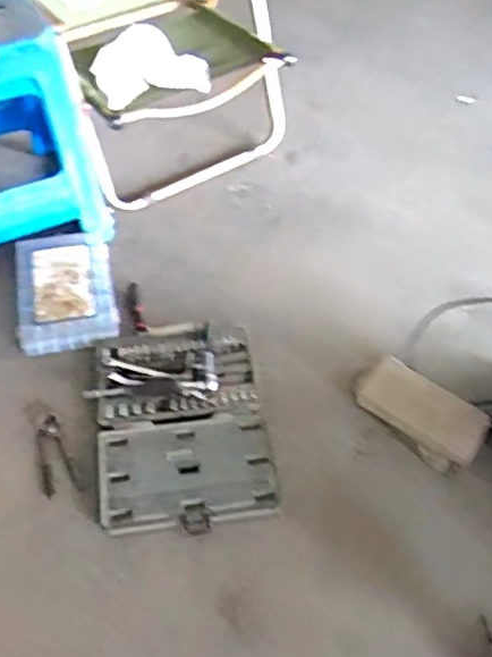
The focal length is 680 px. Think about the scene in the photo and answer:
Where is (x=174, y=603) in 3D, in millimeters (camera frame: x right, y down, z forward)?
(-109, 408, 1059)

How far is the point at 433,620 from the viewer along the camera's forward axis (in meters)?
1.125

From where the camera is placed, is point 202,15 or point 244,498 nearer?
point 244,498

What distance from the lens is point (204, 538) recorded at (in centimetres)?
110.8

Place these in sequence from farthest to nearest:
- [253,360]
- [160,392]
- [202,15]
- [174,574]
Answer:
[202,15] > [253,360] > [160,392] > [174,574]

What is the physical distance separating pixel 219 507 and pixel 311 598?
0.192 m

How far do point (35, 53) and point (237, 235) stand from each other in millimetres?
624

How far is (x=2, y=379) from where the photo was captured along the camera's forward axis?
1.311 metres

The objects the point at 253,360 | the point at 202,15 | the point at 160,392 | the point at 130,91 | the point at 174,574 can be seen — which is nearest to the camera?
the point at 174,574

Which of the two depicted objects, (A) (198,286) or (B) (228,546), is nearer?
(B) (228,546)

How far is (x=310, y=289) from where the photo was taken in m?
1.514

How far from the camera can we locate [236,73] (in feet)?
5.244

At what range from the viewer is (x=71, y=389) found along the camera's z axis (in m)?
1.262

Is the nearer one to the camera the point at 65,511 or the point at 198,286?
the point at 65,511

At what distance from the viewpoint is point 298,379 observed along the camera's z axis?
1.349 metres

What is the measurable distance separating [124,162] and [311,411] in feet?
2.482

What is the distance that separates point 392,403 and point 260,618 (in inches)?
16.24

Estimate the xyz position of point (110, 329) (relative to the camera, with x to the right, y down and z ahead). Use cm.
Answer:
(-27.0, 0.1, 134.8)

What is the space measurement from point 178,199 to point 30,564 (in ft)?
2.870

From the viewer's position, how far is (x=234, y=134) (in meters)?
1.712

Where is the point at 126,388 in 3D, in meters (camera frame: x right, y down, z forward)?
(-0.219, 0.108, 1.249)

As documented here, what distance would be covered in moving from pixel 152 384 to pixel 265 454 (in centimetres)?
24.1

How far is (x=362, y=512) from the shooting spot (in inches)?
48.35
